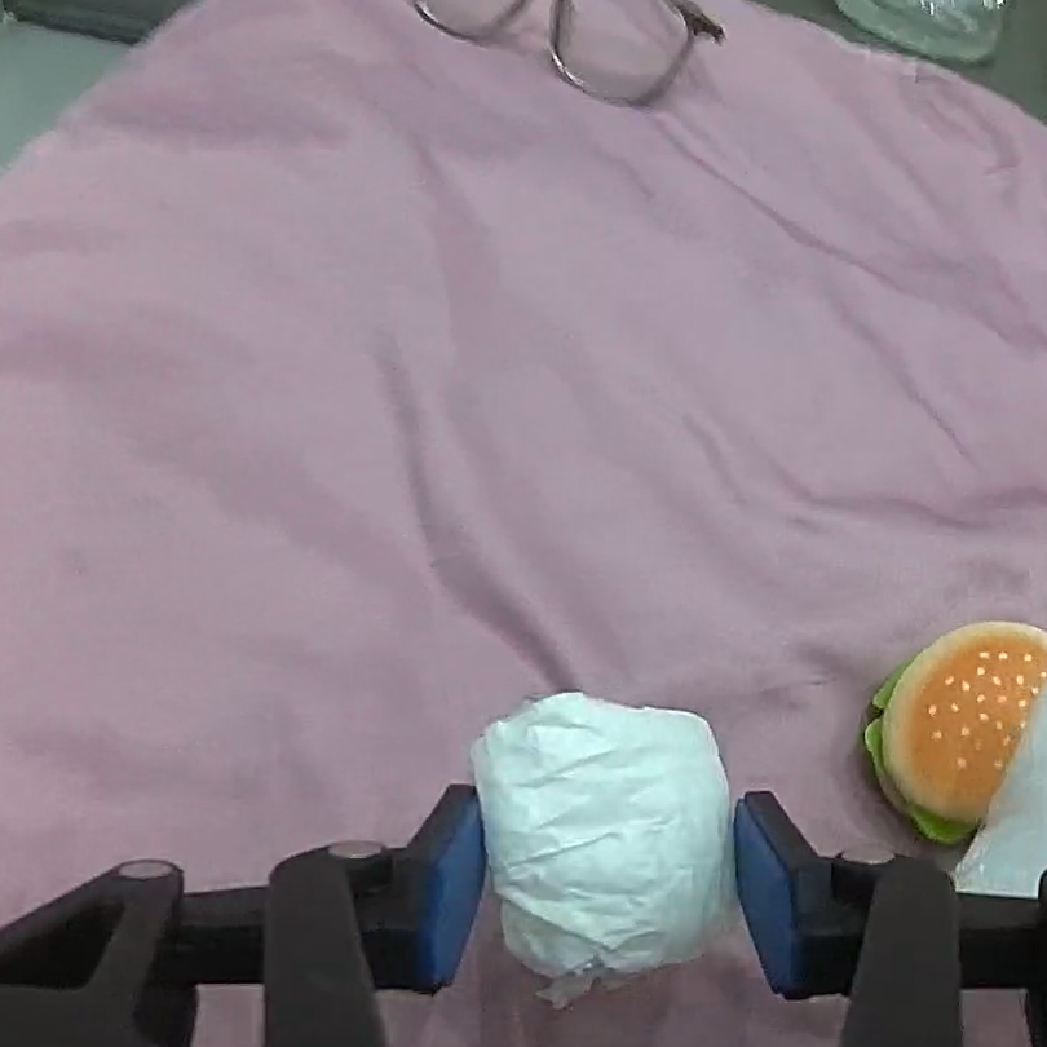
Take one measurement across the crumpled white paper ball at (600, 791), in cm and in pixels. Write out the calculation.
Real size: about 4.4 cm
Endpoints: (578, 693), (642, 972)
Size in pixels = sqrt((642 - 578)^2 + (972 - 693)^2) = 286 px
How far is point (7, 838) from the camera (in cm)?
18.5
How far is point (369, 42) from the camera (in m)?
0.334
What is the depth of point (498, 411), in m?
0.263
